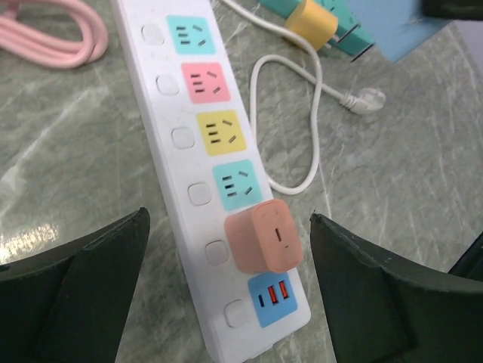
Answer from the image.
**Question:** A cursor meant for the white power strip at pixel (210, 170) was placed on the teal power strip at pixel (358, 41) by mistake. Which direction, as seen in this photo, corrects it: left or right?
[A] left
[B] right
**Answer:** [A]

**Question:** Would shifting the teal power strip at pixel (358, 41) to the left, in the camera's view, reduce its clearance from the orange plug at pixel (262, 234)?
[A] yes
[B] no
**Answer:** [A]

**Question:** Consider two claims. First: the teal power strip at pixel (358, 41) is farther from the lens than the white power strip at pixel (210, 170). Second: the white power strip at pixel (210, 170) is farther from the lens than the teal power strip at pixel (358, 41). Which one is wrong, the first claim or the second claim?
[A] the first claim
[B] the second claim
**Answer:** [B]

